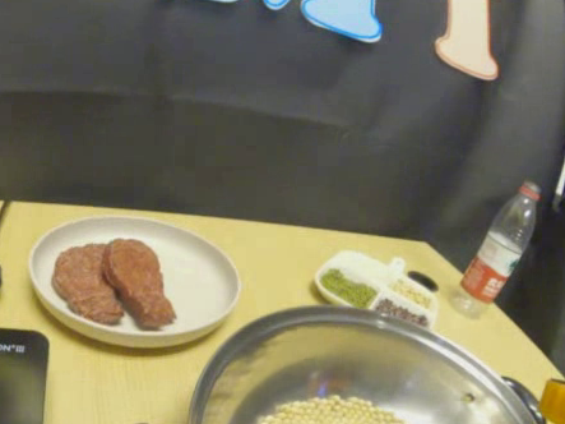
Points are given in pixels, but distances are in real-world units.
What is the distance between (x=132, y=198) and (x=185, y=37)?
291mm

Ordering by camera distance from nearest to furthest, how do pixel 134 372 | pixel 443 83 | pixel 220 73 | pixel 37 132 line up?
1. pixel 134 372
2. pixel 37 132
3. pixel 220 73
4. pixel 443 83

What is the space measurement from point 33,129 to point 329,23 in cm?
49.3

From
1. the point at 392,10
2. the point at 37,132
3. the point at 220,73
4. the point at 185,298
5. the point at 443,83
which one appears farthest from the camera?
the point at 443,83

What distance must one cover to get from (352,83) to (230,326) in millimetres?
506

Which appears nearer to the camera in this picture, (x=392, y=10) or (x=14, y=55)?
(x=14, y=55)

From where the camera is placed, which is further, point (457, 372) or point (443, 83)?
point (443, 83)

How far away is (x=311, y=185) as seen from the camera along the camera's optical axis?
72.3 centimetres

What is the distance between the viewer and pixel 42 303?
0.946ft

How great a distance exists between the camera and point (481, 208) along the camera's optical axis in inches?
36.82

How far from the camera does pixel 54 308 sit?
0.910ft

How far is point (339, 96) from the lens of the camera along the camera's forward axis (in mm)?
670

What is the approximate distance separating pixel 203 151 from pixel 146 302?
0.346 m

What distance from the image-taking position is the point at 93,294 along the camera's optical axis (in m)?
0.324

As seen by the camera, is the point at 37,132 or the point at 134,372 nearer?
the point at 134,372

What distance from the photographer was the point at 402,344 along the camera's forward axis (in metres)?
0.329

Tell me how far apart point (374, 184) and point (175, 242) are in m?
0.449

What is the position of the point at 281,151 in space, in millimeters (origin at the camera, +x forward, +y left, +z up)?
(669, -1, 112)

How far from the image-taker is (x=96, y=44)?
0.467m

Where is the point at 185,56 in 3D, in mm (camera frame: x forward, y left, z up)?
(536, 121, 254)

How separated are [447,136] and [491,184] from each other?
22.9 centimetres

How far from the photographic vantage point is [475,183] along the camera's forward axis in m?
0.896

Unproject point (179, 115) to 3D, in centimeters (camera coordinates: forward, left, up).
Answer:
(57.3, 14.3, 16.3)
